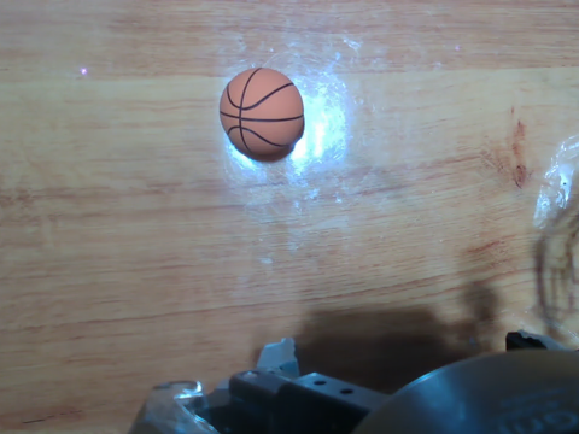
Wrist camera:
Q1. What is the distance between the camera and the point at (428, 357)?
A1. About 42.5 cm.

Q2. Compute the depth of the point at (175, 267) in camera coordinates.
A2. About 42.9 cm.

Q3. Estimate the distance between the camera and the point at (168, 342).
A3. About 43.1 cm.

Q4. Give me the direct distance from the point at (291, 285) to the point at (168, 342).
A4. About 10.7 cm.

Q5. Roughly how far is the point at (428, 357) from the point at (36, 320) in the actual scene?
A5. About 30.8 cm.

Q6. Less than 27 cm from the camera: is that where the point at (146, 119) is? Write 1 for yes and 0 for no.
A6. 0

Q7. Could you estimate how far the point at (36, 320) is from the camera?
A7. About 43.3 cm.

